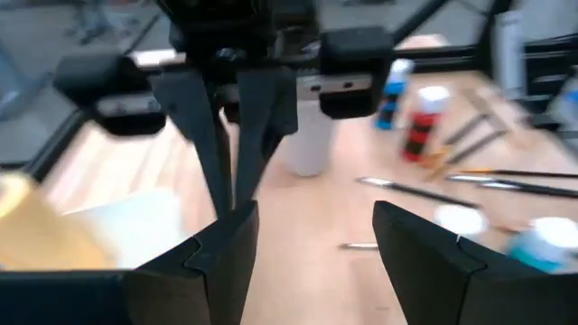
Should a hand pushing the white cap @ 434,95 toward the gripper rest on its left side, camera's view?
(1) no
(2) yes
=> 1
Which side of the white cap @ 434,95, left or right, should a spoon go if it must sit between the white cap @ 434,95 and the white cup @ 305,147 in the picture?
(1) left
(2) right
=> 1
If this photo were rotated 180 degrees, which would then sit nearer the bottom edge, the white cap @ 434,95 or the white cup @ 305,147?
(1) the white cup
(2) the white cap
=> 2
